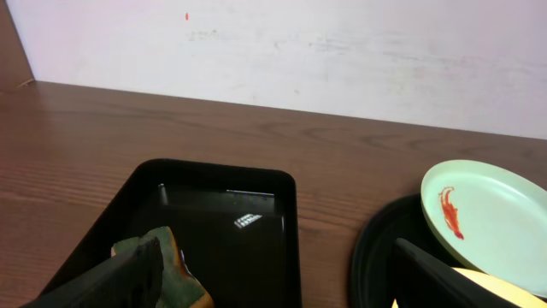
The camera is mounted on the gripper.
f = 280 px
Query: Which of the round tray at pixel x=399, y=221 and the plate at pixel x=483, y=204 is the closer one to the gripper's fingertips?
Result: The round tray.
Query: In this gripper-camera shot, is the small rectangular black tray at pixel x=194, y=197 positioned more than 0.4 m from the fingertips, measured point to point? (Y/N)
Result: N.
